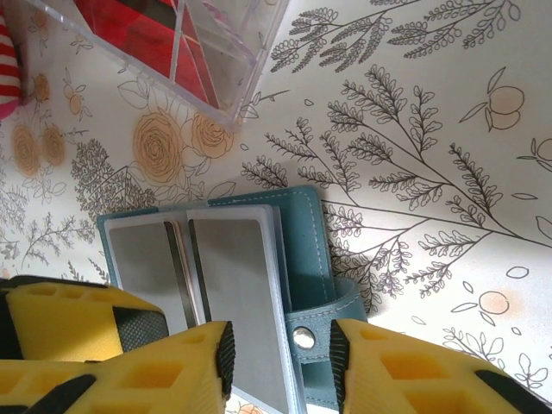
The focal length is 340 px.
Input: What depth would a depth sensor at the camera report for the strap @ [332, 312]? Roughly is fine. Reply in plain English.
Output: 13 centimeters, roughly.
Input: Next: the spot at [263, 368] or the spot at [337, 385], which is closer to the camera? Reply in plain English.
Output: Should be the spot at [337, 385].
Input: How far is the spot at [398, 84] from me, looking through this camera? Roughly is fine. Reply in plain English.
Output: Roughly 12 centimeters from the viewpoint.
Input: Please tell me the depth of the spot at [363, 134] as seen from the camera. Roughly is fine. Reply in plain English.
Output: It's 13 centimeters away.
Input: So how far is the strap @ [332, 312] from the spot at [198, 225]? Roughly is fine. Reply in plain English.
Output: approx 8 centimeters
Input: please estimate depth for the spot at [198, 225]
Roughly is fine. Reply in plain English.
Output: It's about 16 centimeters away.
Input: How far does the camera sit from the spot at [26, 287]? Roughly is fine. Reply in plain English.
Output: The depth is 14 centimeters.
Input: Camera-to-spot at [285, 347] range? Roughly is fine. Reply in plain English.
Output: Roughly 14 centimeters.
